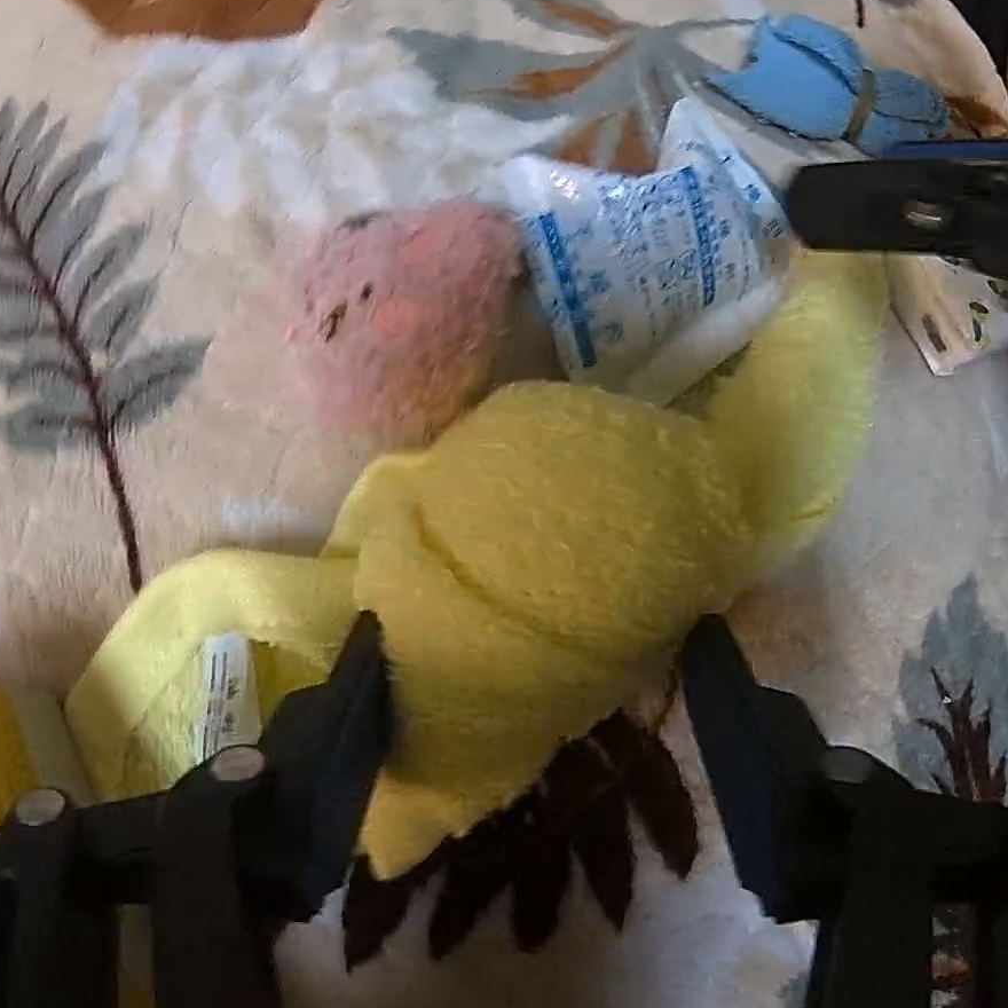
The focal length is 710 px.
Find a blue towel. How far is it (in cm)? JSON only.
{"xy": [809, 81], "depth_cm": 19.5}
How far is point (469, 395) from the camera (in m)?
0.13
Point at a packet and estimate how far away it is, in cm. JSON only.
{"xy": [655, 278], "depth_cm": 15.7}
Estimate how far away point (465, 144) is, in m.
0.18
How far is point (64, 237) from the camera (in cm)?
15.3
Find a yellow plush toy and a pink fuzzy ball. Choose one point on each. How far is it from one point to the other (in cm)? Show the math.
Yellow plush toy: at (535, 562), depth ≈ 9.7 cm
Pink fuzzy ball: at (401, 299), depth ≈ 12.0 cm
Gap across the image ≈ 4.8 cm
Depth gap = 12.0 - 9.7 = 2.3 cm
Distance = √(gap across the image² + depth gap²) = √(4.8² + 2.3²) = 5.3 cm
